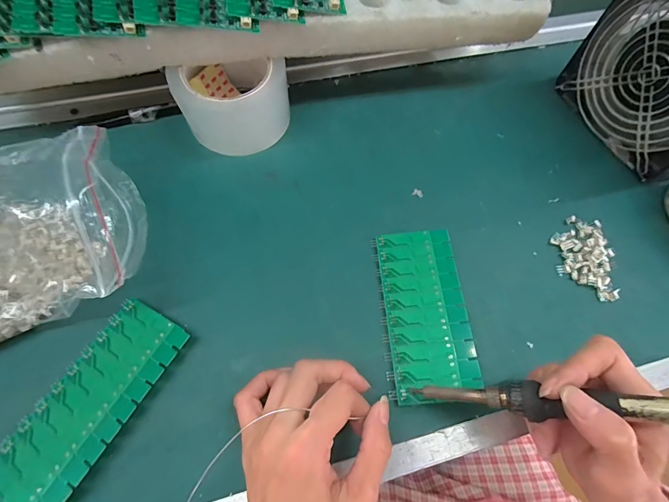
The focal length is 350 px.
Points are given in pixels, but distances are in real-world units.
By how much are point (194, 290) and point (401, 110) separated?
0.920ft

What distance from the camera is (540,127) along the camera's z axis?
0.38 m

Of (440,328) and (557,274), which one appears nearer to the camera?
(440,328)

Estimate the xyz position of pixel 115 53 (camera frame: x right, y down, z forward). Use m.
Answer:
(-0.181, -0.163, 0.285)

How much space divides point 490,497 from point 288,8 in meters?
0.49

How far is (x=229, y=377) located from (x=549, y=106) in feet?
1.44

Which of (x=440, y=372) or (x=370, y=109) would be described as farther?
(x=370, y=109)

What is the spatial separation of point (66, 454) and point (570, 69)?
569 millimetres

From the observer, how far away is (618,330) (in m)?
0.29

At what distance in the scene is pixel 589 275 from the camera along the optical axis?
0.30 meters

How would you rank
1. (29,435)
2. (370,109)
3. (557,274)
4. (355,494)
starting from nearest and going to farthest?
(355,494), (29,435), (557,274), (370,109)

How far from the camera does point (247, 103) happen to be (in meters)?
0.32

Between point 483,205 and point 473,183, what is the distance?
2.7 centimetres

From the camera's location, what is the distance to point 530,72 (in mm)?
415

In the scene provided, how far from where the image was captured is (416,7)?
30.9 cm

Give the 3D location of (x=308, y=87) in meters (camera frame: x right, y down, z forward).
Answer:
(-0.028, -0.181, 0.384)

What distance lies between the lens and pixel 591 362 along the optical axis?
0.643 feet

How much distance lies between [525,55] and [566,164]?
0.17 metres

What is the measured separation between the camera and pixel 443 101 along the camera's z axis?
389mm

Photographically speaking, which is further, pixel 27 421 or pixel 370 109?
pixel 370 109

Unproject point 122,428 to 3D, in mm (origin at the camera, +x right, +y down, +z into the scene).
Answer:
(-144, 120, 235)

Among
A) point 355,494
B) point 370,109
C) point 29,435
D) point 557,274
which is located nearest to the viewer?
point 355,494

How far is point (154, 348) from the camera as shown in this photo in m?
0.26
